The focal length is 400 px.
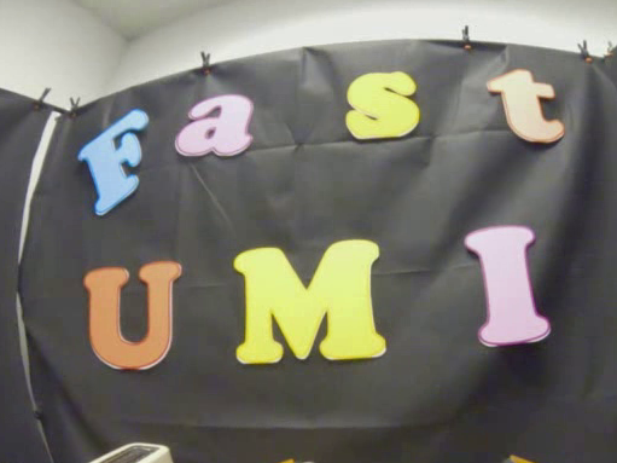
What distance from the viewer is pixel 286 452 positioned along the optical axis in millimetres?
752

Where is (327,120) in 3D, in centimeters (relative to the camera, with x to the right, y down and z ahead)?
(3.9, -35.4, 105.1)

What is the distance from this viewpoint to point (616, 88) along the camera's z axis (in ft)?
2.76

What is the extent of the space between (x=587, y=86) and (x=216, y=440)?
4.911 feet

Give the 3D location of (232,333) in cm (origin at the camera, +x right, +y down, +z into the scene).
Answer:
(-18.7, 26.2, 88.5)

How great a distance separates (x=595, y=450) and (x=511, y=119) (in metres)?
0.98

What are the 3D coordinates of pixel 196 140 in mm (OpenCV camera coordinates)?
(-342, -317, 1109)

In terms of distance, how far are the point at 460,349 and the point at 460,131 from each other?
2.061 ft

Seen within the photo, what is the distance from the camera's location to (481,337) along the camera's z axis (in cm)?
74.3

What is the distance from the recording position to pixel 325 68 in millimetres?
1133

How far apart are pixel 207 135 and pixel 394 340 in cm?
83.8

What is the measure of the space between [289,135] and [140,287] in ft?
1.97

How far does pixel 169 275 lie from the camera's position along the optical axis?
0.97 metres

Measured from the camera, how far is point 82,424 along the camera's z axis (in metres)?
0.83

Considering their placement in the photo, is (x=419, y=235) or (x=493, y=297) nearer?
(x=493, y=297)

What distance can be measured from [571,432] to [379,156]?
0.89m

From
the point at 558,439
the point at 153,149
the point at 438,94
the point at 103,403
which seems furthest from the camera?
the point at 153,149

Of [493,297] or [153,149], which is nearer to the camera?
[493,297]

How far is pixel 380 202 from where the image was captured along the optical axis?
3.046ft

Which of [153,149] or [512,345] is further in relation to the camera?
[153,149]

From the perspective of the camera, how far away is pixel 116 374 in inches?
34.32

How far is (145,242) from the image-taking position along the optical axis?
3.348 feet

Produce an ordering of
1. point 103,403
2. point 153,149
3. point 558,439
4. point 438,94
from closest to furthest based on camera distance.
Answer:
point 558,439, point 103,403, point 438,94, point 153,149
